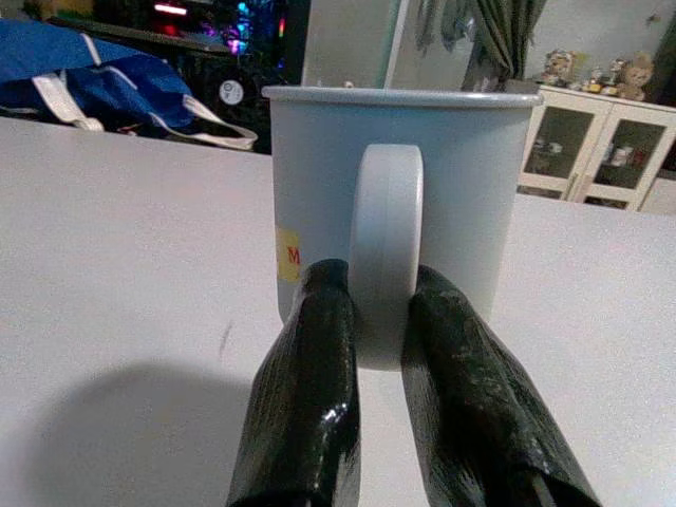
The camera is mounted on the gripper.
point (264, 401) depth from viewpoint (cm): 6.2
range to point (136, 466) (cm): 15.9
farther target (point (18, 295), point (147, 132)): point (147, 132)
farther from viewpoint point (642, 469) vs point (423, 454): point (642, 469)
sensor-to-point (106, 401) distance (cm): 18.3
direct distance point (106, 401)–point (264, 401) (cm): 15.6
